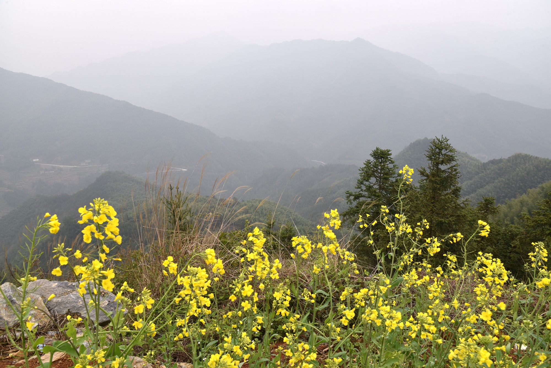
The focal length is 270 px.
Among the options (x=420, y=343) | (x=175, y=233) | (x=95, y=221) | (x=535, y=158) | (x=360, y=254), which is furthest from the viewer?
(x=535, y=158)

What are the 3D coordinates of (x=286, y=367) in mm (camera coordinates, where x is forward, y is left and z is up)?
(2146, -89, -1463)

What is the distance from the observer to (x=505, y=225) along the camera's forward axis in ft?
85.3

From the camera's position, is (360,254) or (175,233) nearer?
(175,233)

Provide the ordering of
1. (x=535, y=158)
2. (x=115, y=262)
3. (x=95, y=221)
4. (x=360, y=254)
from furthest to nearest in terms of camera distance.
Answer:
(x=535, y=158), (x=360, y=254), (x=115, y=262), (x=95, y=221)

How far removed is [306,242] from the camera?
204 cm

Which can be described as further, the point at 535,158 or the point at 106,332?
the point at 535,158

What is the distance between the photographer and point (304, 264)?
13.7 feet

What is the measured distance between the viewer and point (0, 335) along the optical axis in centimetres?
267

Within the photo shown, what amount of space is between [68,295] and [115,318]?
8.34 ft

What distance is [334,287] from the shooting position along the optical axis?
3.04 meters

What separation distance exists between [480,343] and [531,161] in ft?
317

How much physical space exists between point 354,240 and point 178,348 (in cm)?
287

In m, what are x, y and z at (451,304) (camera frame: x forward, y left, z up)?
(2.17, -1.42, -0.97)

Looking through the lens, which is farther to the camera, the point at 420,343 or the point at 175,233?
the point at 175,233

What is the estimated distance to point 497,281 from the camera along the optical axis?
6.48 ft

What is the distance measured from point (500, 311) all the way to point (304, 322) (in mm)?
2379

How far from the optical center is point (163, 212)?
4.56 metres

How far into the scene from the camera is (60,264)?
1293 mm

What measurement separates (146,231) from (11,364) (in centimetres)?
243

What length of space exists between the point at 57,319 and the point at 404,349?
11.6 ft

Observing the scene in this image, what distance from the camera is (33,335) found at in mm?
1417

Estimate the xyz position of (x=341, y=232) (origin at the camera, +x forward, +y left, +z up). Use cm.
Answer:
(498, -122, -90)
